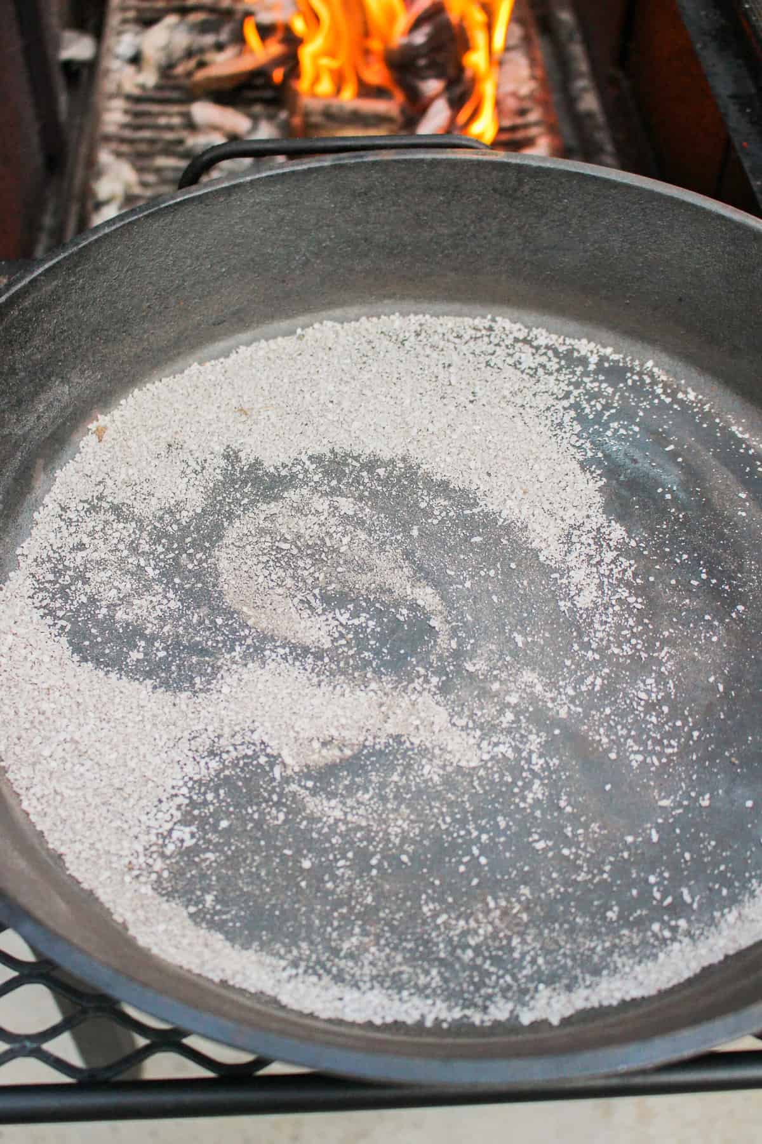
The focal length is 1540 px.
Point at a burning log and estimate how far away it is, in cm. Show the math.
Location: (341, 115)
Edges: (289, 114), (401, 118)
Size in the image = sqrt((401 - 289)^2 + (118 - 114)^2) = 112 px
Actual size: about 9.0 cm
Depth = focal length * actual size / size in the image = 1540 * 9.0 / 112 = 123.8 cm
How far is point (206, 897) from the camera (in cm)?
73.9
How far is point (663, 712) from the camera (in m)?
0.80
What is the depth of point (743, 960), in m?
0.73
